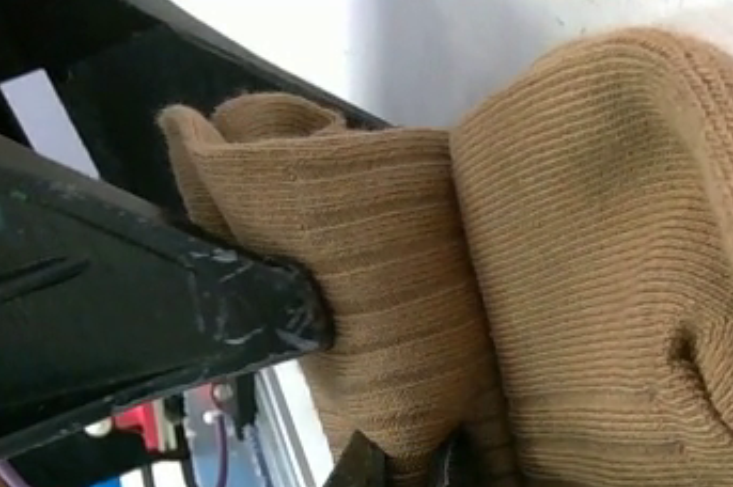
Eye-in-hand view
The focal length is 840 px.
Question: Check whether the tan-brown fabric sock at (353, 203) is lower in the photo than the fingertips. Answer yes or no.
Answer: no

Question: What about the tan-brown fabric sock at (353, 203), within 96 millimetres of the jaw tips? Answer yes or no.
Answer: yes

